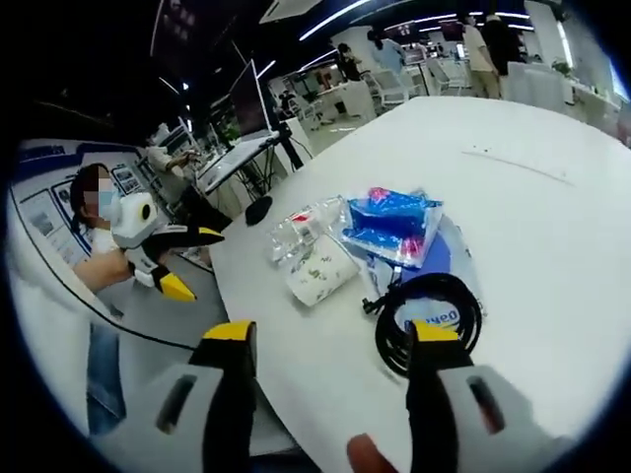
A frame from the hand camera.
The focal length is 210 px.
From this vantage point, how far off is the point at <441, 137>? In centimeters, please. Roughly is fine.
46 cm

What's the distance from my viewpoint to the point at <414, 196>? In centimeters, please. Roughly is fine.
29 cm

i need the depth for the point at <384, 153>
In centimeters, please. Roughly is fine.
50 cm

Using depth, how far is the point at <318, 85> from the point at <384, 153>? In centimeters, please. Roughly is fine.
507 cm

